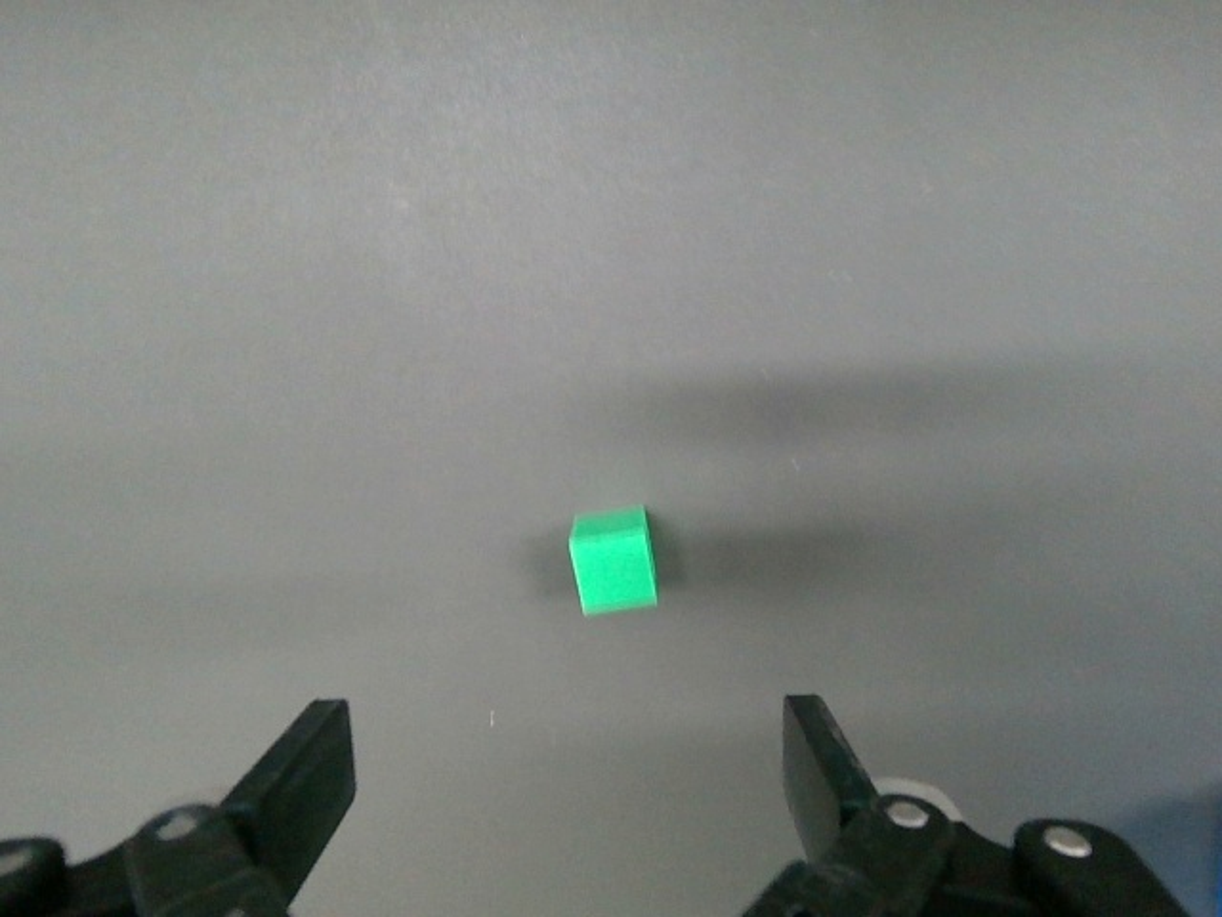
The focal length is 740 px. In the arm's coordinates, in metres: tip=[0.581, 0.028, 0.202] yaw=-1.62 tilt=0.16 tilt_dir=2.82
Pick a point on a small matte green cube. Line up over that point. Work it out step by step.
Small matte green cube: pixel (608, 543)
Where the gripper would land: (613, 493)
Error right in the image ≈ -0.001 m
Error up in the image ≈ -0.015 m
Image right, in the arm's axes = (cos(yaw), sin(yaw)) = (cos(-1.62), sin(-1.62)) = (-0.049, -0.999)
Image up, in the arm's axes = (-sin(yaw), cos(yaw)) = (0.999, -0.049)
Move = error right × image right + error up × image up = -0.001 × (-0.049, -0.999) + (-0.015) × (0.999, -0.049) = (-0.015, 0.002) m
Target = tip + move = (0.581, 0.028) + (-0.015, 0.002) = (0.566, 0.030) m
Distance to move = √((-0.015)² + 0.002²) = 0.015 m
Already lined up (within 0.02 m)? 0.015 < 0.02, so yes
